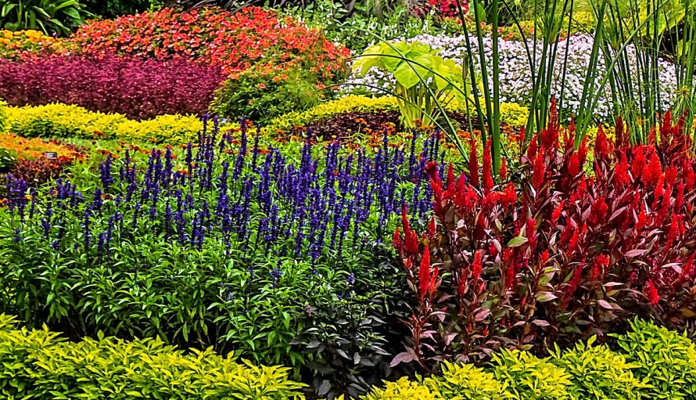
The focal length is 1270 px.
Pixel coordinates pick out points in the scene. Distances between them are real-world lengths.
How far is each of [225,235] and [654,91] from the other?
7.66ft

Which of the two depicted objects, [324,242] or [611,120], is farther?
[611,120]

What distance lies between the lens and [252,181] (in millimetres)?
5549

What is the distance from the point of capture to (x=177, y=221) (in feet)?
16.5

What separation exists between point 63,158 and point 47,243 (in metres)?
4.03

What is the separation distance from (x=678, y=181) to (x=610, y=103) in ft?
5.38

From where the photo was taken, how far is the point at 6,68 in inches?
528

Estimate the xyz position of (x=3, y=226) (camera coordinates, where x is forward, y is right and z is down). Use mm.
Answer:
(5252, -1339, 102)

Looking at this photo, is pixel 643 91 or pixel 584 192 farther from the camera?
pixel 643 91

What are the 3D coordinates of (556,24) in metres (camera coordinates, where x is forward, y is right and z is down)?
(5.69, 0.94, -0.80)

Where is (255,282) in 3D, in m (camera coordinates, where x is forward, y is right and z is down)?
(4.59, -0.32, 0.29)

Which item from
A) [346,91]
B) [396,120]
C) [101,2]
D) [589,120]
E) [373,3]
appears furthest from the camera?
[101,2]

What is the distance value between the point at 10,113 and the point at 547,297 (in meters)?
7.40

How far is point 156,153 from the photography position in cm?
569

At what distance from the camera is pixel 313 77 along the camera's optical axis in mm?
11723

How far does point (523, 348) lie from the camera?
4583 millimetres

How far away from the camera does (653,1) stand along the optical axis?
645 cm

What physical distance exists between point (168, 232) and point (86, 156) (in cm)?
330

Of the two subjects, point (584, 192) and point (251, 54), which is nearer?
point (584, 192)

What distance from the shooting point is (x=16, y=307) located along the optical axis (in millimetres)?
4957

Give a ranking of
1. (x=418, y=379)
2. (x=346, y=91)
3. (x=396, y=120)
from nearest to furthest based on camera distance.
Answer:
(x=418, y=379), (x=396, y=120), (x=346, y=91)

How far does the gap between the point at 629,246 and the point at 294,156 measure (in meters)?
2.39

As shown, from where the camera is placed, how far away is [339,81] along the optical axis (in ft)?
39.7
